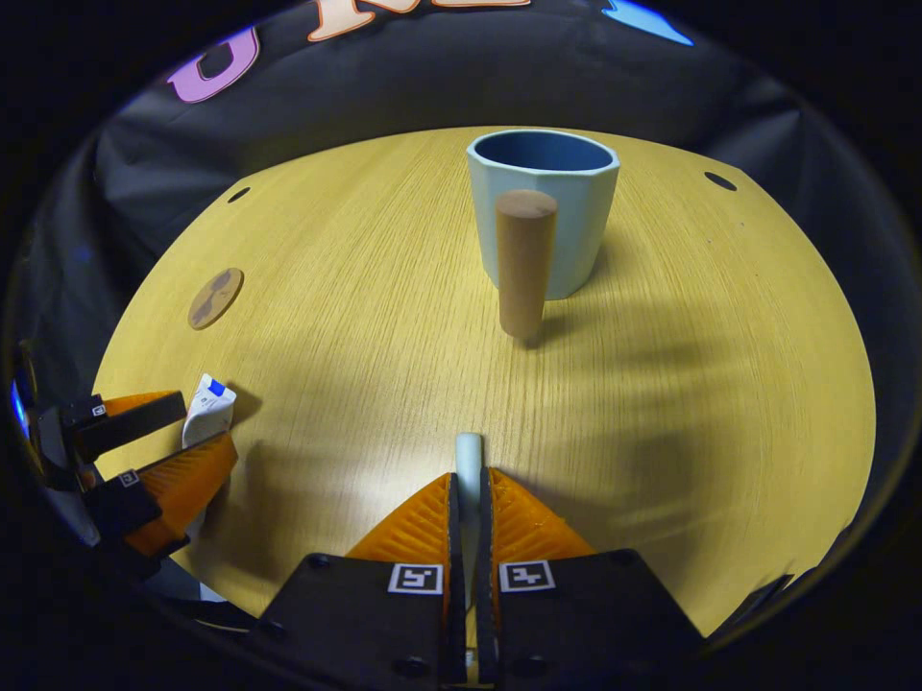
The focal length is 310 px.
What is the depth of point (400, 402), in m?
0.173
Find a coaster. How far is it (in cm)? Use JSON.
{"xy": [216, 297], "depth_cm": 24.3}
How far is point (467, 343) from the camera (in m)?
0.186
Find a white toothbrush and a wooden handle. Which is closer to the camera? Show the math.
White toothbrush: pixel (468, 457), depth ≈ 14.4 cm
Wooden handle: pixel (523, 264), depth ≈ 11.4 cm
Depths: 11.4 < 14.4
Closer: wooden handle
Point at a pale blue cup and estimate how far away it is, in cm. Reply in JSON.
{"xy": [544, 216], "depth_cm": 9.3}
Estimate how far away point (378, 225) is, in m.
0.258
